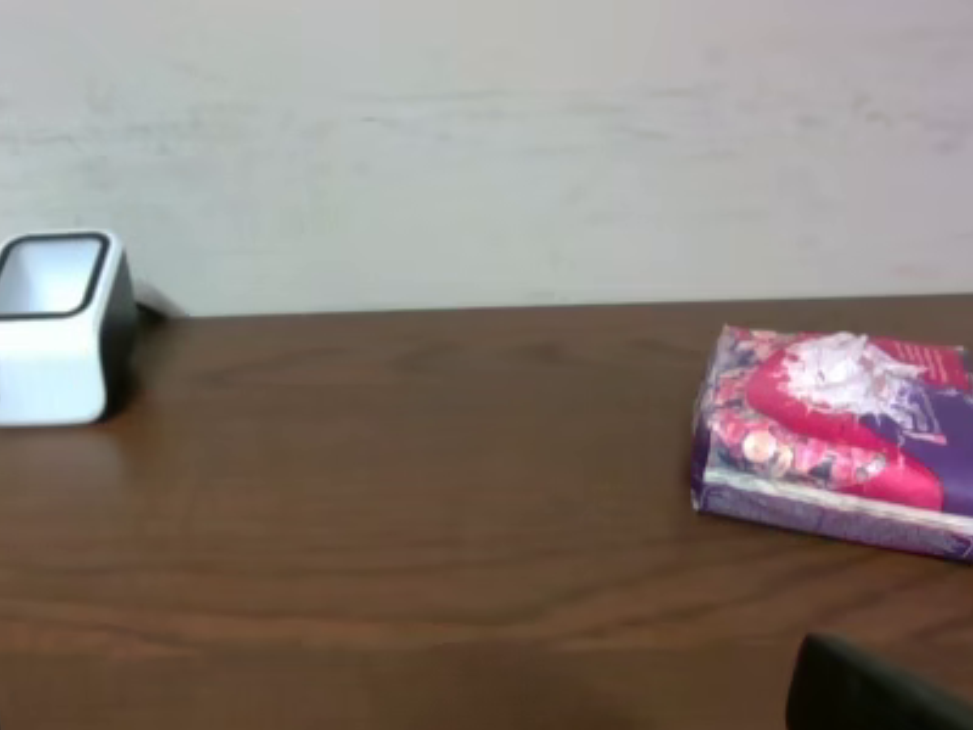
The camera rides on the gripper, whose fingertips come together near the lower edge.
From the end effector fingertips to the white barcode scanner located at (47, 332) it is 16.1 inches.
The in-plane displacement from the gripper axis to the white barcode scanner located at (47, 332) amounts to 7.4 inches to the left and 2.4 inches down.
